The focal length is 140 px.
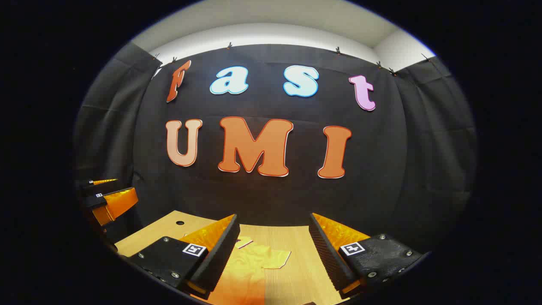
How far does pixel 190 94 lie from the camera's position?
65.2 cm

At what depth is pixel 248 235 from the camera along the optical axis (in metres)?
0.59

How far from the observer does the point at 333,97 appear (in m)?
0.65

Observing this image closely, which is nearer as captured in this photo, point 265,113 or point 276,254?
point 276,254

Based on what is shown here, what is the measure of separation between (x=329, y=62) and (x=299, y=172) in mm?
796

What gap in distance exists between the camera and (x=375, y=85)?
24.97 inches

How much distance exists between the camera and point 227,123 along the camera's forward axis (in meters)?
0.66

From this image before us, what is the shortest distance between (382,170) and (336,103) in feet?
1.84

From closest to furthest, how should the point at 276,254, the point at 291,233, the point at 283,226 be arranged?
the point at 276,254, the point at 291,233, the point at 283,226

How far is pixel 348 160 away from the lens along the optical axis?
2.191 ft

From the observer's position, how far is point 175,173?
2.236ft

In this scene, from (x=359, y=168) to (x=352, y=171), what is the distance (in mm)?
56

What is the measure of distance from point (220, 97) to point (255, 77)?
225 mm

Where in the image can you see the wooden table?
[292, 272]

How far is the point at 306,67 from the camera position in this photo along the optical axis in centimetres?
64.0

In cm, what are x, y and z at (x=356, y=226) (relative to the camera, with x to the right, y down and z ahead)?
(58.6, 57.2, 68.3)

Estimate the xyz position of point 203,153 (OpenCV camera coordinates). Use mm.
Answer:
(-360, 7, 677)
